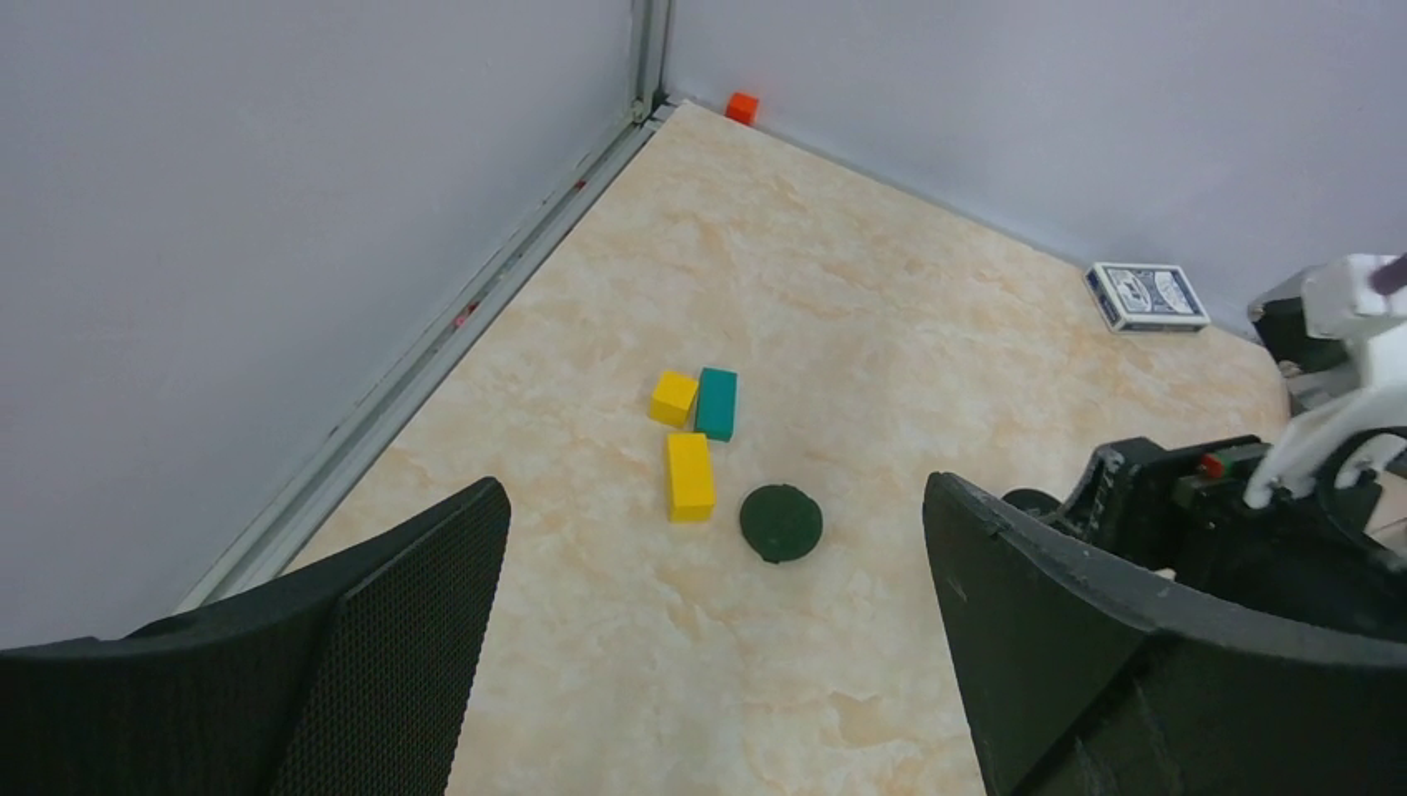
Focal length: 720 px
(1) Output the position of the dark green round disc relative to the camera: x, y, z in inches, axes x right, y down, z forward.
Solution: [1.6, 3.0, 17.8]
